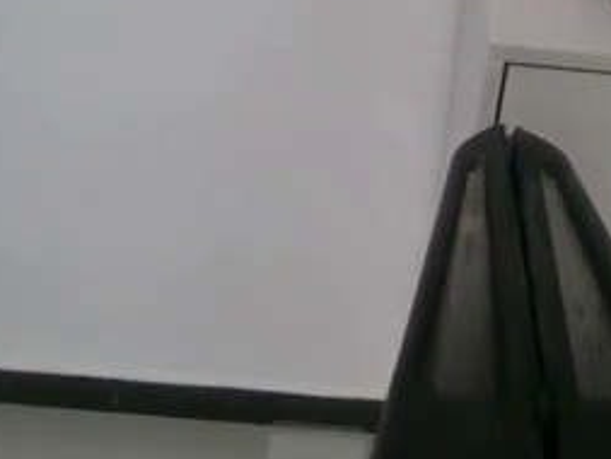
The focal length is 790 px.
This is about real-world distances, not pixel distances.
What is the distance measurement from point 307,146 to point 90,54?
18.9cm

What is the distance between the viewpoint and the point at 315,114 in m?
0.668

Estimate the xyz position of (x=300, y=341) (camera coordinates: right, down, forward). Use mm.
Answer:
(-2, 119, 856)

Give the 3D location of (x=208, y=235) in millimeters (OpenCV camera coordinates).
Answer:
(-88, 5, 773)

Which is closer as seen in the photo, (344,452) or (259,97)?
(259,97)

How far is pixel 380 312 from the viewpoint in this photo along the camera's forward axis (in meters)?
0.811

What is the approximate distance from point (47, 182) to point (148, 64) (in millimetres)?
168

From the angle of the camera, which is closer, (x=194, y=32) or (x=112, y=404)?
(x=194, y=32)

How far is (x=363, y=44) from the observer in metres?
0.620

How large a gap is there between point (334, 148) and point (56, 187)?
0.852ft

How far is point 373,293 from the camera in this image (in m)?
0.793

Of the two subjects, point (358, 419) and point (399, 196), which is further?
point (358, 419)

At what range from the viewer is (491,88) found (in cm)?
33.9

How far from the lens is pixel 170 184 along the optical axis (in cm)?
73.9

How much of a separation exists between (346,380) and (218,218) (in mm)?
256

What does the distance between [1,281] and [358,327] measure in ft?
1.181

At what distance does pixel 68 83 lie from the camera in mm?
683

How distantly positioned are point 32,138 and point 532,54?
52.0 centimetres

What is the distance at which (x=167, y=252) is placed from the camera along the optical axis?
0.794 meters

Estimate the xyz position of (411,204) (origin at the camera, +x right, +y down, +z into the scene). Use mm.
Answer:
(98, -23, 711)

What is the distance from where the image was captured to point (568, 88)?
33.5 cm
